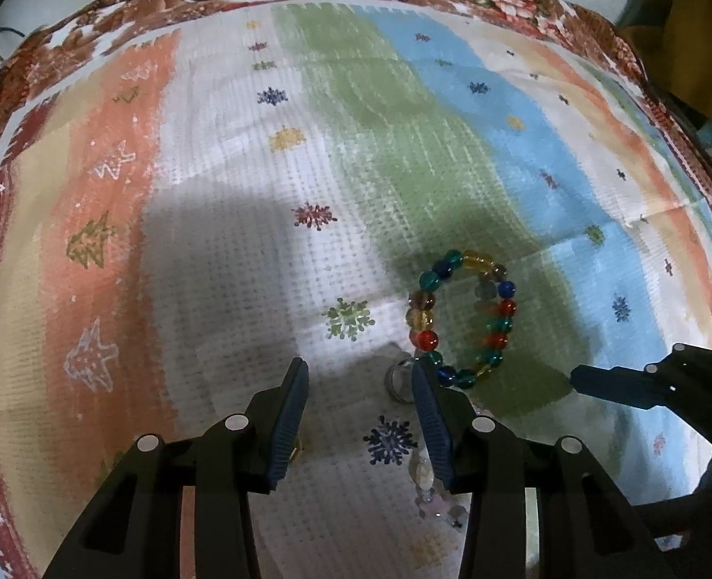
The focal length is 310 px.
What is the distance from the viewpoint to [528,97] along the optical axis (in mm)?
244

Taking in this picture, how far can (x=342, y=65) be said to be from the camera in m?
0.215

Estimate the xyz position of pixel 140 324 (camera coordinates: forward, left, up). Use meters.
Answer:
(0.119, 0.102, -0.016)

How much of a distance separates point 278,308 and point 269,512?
0.090 meters

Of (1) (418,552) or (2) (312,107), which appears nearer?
(1) (418,552)

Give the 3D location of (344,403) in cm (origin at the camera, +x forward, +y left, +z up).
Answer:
(12.3, 0.5, -4.8)

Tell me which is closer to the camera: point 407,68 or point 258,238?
point 258,238

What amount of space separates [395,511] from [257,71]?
1.013ft

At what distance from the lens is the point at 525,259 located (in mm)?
162

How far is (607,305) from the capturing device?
160 millimetres

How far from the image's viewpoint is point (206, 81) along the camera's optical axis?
0.621 feet

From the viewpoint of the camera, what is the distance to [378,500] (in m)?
0.108

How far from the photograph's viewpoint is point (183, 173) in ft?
0.502

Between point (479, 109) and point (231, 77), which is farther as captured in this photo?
point (479, 109)

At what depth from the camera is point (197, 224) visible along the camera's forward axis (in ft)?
0.465

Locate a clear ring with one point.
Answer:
(398, 384)

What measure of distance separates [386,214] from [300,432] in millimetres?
115

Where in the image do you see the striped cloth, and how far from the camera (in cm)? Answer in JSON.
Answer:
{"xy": [235, 241], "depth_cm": 14.1}

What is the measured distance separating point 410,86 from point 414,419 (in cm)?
24.5
